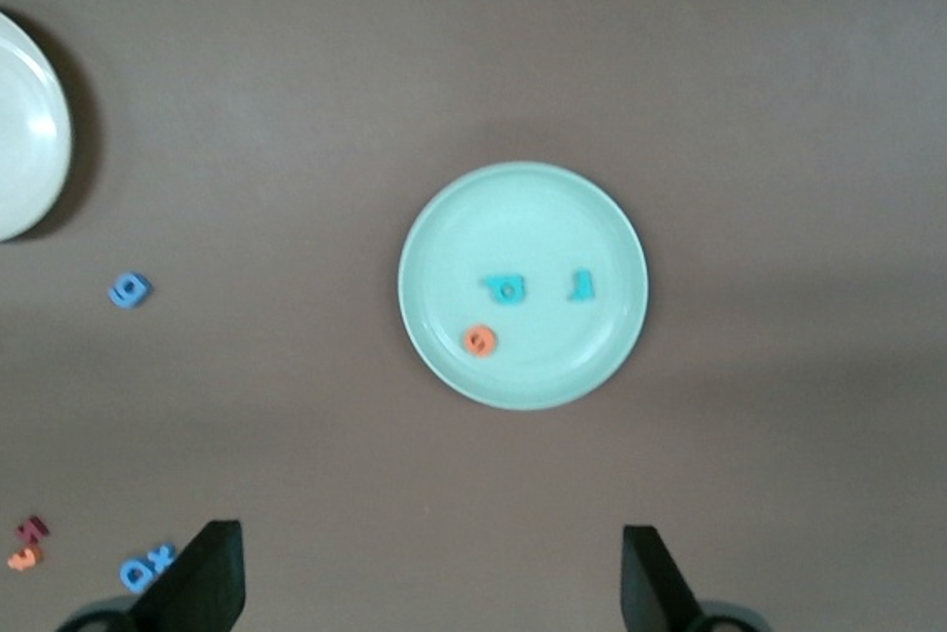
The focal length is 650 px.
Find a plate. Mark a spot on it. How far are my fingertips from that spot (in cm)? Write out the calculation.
Where the fingertips would meet: at (438, 539), depth: about 16.4 cm
Plate: at (522, 269), depth: about 53.3 cm
Forward = object depth - fingertip depth = 53.3 - 16.4 = 36.9 cm
Right of the fingertips: about 4.5 cm
Down from the fingertips: about -8.9 cm
Total distance = sqrt(forward^2 + right^2 + down^2) = sqrt(36.9^2 + 4.5^2 + (-8.9)^2) = 38.2 cm
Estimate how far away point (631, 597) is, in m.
0.14
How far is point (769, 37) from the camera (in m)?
0.49
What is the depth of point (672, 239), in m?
0.52
